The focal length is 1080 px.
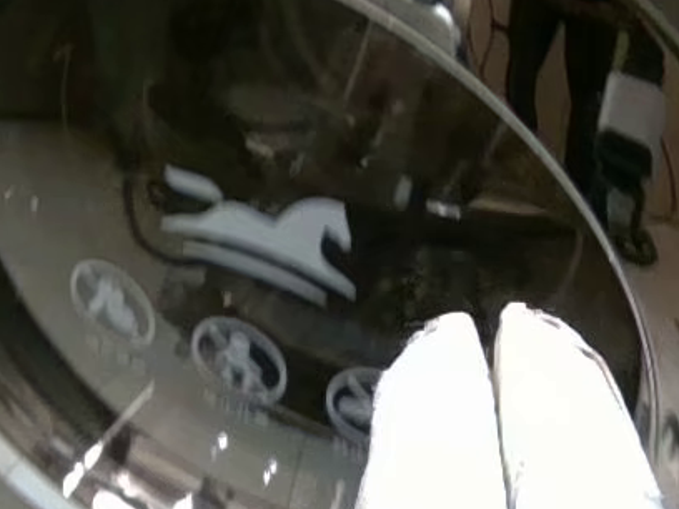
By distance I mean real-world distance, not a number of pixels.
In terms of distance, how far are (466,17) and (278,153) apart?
0.114 metres

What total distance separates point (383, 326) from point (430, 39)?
153mm

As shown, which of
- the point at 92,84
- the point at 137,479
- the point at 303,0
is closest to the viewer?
the point at 303,0

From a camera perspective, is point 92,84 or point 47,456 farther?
point 47,456

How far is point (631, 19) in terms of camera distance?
351mm

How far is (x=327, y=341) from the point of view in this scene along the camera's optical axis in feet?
1.693

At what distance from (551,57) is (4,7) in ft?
0.761

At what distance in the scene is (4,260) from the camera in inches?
23.28

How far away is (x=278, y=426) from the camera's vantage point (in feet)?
1.874

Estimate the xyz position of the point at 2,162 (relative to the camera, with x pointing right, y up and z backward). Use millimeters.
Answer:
(-162, 43, -542)

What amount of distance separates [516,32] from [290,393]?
242mm

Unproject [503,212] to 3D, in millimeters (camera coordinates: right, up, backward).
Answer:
(65, 16, -430)

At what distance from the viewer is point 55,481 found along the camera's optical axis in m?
0.685

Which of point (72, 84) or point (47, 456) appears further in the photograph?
point (47, 456)

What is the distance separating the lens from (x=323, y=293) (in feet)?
1.638

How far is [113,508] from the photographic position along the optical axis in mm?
697

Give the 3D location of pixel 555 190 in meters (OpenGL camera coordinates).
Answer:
(0.082, 0.024, -0.411)

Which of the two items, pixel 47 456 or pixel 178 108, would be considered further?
pixel 47 456

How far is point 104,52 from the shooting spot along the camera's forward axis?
0.464 metres

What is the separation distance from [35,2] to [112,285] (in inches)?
5.98

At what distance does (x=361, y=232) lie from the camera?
1.531ft

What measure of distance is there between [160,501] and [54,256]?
199 mm

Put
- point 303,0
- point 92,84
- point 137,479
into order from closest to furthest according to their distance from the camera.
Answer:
point 303,0, point 92,84, point 137,479
